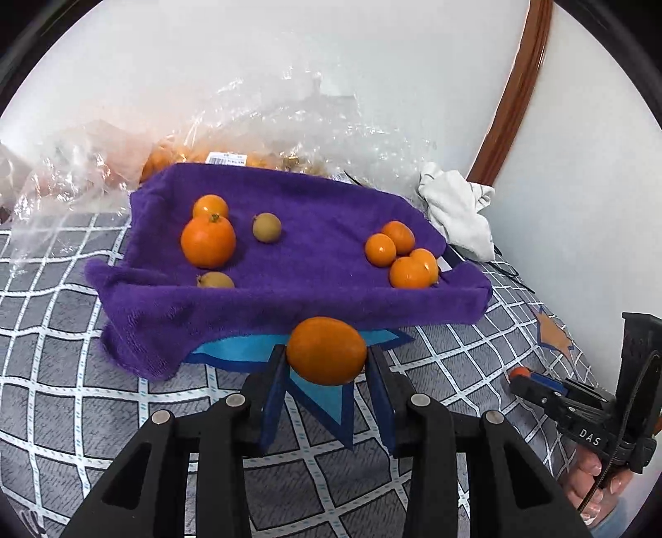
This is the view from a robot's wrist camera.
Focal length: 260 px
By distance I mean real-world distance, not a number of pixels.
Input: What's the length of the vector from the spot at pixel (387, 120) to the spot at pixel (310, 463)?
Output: 21.9 inches
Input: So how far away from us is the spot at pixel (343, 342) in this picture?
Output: 4.2 inches
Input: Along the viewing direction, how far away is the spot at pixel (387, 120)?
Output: 16.9 inches
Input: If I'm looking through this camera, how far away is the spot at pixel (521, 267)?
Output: 20.3 inches
